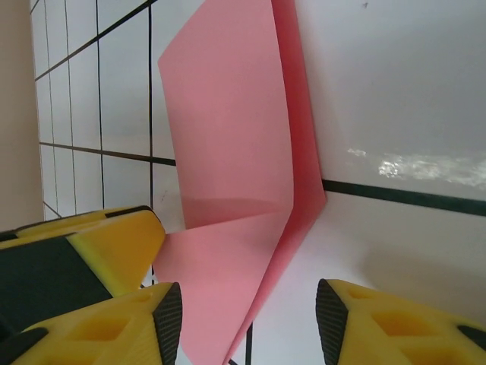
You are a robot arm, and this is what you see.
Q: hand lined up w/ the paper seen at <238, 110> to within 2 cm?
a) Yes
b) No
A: b
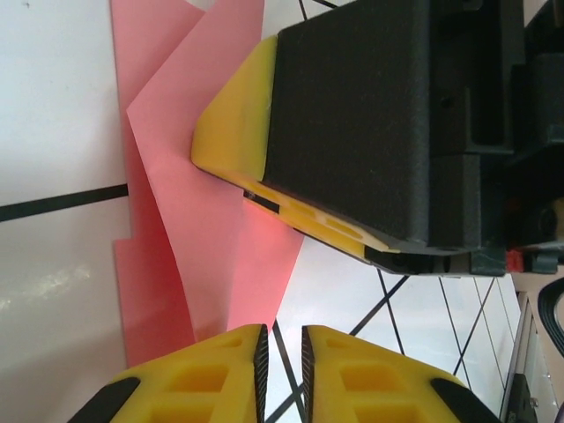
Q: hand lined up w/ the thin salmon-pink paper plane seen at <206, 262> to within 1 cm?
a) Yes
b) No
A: b
